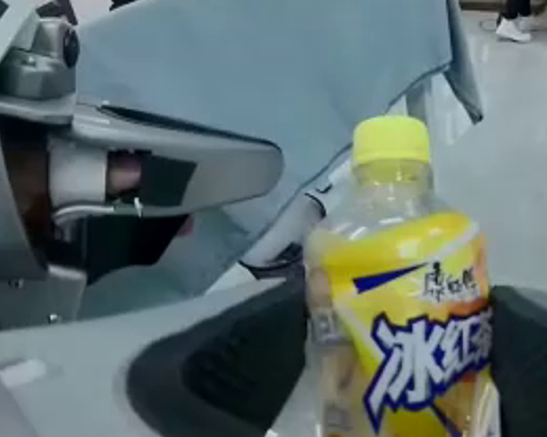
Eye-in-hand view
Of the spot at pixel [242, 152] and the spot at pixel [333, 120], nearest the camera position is the spot at pixel [242, 152].
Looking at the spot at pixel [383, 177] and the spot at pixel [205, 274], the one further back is the spot at pixel [205, 274].
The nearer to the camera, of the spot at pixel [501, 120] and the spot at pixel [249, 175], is the spot at pixel [249, 175].
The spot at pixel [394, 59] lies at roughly 374 millimeters from the camera.
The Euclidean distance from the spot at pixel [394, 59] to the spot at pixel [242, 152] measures 338 millimeters.
